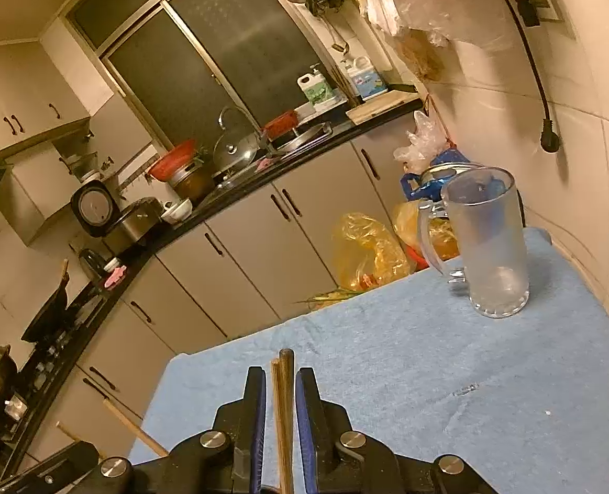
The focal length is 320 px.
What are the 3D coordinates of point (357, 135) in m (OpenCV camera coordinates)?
(0.212, -0.441, 1.198)

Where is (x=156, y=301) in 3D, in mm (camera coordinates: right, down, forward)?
(-697, 244, 1389)

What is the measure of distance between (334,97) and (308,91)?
0.148 meters

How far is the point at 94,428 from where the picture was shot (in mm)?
794

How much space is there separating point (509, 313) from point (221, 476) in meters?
0.351

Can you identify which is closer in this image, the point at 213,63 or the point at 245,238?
the point at 245,238

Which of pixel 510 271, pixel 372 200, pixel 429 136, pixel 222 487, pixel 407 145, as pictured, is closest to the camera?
pixel 222 487

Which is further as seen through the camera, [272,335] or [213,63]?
[213,63]

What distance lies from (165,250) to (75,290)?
642 millimetres

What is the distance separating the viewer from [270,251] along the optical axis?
1483mm

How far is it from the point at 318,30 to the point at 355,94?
1.342 feet

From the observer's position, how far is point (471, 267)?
1.015 feet

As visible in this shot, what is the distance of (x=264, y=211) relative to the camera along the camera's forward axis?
138.3 cm

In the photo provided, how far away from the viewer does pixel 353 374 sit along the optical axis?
35.7 centimetres

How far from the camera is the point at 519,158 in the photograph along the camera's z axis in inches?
22.50

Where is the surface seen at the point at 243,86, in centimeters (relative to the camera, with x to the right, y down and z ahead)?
(-33.2, -95.2, 169.5)

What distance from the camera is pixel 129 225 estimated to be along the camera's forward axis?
4.635 feet

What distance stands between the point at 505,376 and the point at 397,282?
223mm

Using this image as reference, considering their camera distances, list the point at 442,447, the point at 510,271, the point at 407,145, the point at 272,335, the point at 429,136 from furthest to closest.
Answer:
the point at 407,145 > the point at 429,136 > the point at 272,335 > the point at 510,271 > the point at 442,447

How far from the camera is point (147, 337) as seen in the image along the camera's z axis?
1.233 m

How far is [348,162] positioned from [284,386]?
1.222 metres

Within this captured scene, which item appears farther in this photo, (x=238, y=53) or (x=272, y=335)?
(x=238, y=53)

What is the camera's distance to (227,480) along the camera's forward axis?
62 millimetres
